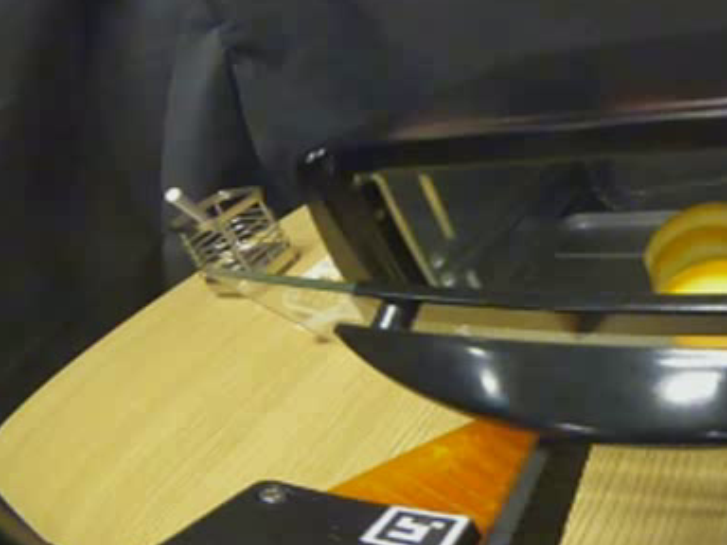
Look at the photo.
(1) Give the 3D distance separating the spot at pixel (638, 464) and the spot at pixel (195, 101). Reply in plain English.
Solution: They're about 1110 millimetres apart.
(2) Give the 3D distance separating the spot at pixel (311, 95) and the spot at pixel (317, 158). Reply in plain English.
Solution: They're about 905 millimetres apart.
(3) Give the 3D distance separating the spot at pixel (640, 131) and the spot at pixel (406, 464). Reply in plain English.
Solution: They're about 131 millimetres apart.
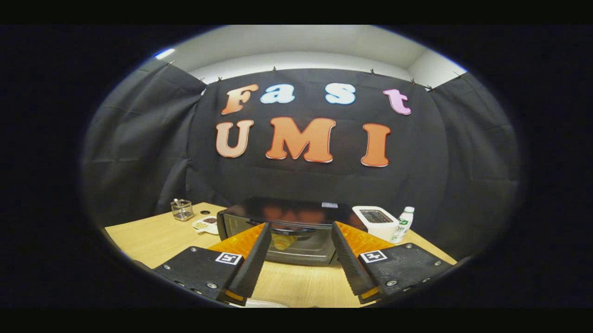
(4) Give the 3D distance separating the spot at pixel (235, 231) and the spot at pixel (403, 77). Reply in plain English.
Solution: They're about 1521 millimetres apart.
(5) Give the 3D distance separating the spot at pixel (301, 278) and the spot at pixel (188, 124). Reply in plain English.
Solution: They're about 1395 millimetres apart.
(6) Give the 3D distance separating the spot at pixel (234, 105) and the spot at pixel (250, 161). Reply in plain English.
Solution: They're about 520 millimetres apart.
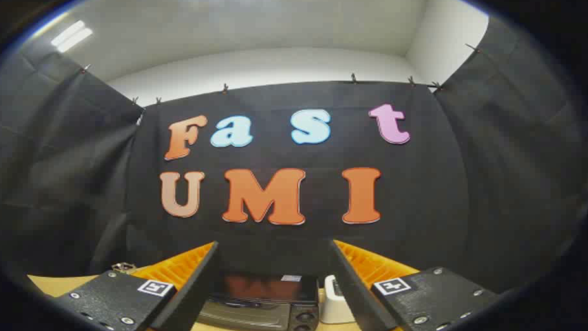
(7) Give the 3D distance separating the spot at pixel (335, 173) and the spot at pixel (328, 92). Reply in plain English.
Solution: They're about 513 millimetres apart.
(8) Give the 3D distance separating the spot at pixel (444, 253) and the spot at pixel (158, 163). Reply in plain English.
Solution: They're about 1674 millimetres apart.
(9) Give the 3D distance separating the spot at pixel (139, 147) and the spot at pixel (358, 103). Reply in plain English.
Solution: They're about 1383 millimetres apart.
